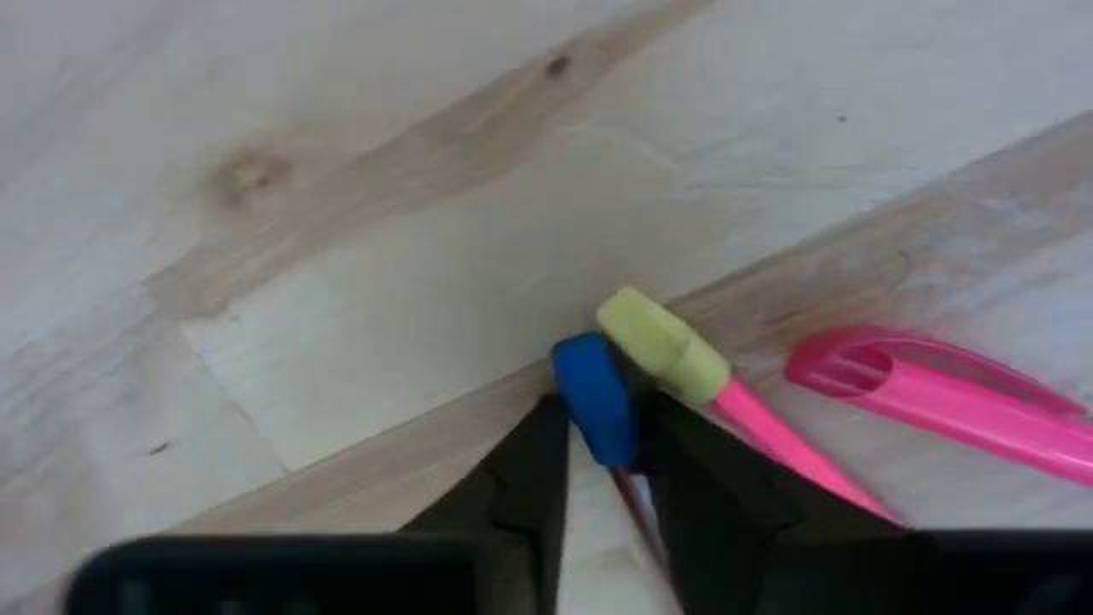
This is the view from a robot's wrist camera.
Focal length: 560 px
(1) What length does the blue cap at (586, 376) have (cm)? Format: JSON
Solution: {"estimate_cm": 2.5}
